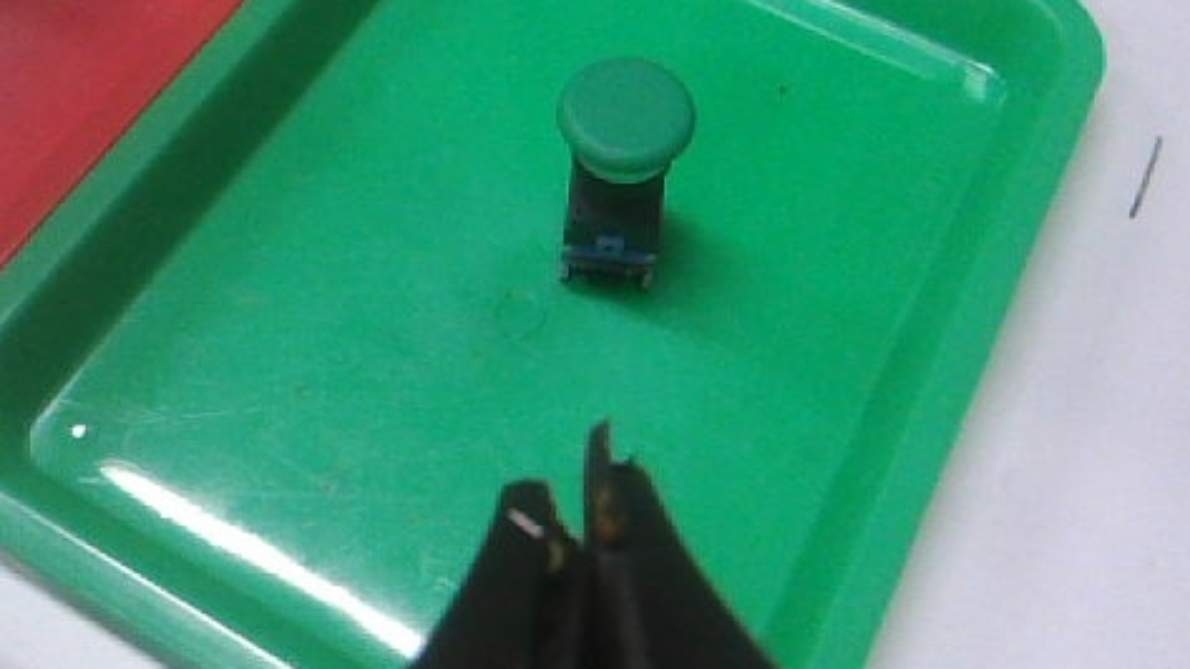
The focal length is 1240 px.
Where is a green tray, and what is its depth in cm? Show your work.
Position in the image: (242, 403)
Edge pixels: (126, 138), (940, 468)
Span in pixels = sqrt((940 - 126)^2 + (468 - 138)^2) = 878 px
Physical span: about 25.9 cm
Depth = focal length * physical span / span in pixels = 1240 * 25.9 / 878 = 36.6 cm
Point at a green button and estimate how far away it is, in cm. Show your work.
Position in the image: (627, 114)
Edge pixels: (559, 120), (693, 120)
Span in pixels = 693 - 559 = 134 px
Physical span: about 3.7 cm
Depth = focal length * physical span / span in pixels = 1240 * 3.7 / 134 = 34.2 cm
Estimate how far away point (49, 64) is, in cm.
42.9
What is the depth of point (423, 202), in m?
0.409
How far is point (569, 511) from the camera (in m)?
0.103
